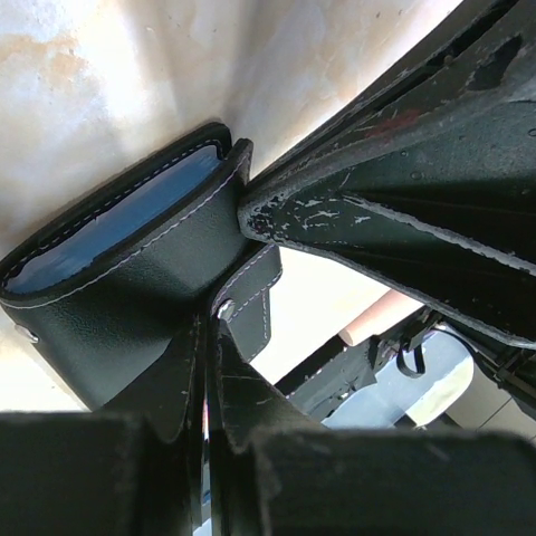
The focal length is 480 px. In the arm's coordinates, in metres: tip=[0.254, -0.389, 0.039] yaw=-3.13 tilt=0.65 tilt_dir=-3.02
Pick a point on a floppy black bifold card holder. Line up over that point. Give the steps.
Floppy black bifold card holder: at (99, 285)
Going straight down, the gripper lands at: (162, 285)
Gap right in the image ≈ -0.028 m
Gap up in the image ≈ 0.034 m
Image right, in the arm's axes = (cos(yaw), sin(yaw)) = (cos(-3.13), sin(-3.13)) = (-1.000, -0.012)
Image up, in the arm's axes = (-sin(yaw), cos(yaw)) = (0.012, -1.000)
Move = gap right · image right + gap up · image up = -0.028 · (-1.000, -0.012) + 0.034 · (0.012, -1.000) = (0.028, -0.034) m
Goal = tip + move = (0.254, -0.389) + (0.028, -0.034) = (0.282, -0.423) m
Distance to move = √(0.028² + (-0.034)²) = 0.044 m
Lined up already (within 0.02 m)? 0.044 ≥ 0.02, so no
